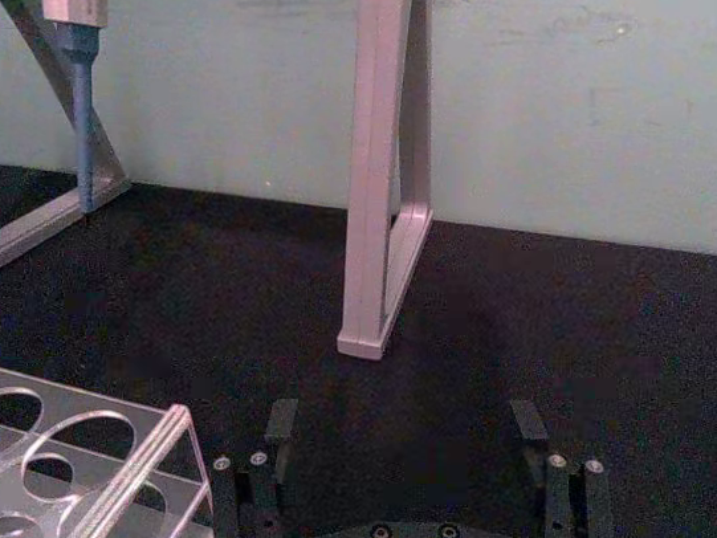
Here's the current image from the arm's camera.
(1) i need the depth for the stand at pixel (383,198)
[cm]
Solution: approx. 26 cm
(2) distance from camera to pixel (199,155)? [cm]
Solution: approx. 47 cm
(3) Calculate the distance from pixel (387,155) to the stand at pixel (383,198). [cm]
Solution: approx. 2 cm
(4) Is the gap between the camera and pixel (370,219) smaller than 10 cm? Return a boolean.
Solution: false
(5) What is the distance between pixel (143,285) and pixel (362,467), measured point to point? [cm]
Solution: approx. 20 cm
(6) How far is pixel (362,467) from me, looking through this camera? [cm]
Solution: approx. 23 cm
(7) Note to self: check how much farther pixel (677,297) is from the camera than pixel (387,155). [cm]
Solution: approx. 8 cm
